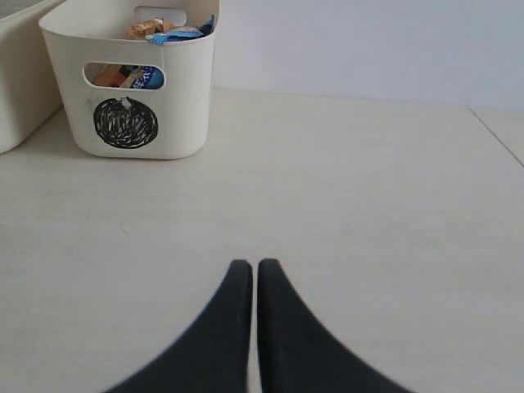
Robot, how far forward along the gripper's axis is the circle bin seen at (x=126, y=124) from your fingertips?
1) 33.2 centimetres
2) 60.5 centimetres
1) 33.2 centimetres
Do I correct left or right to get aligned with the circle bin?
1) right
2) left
2) left
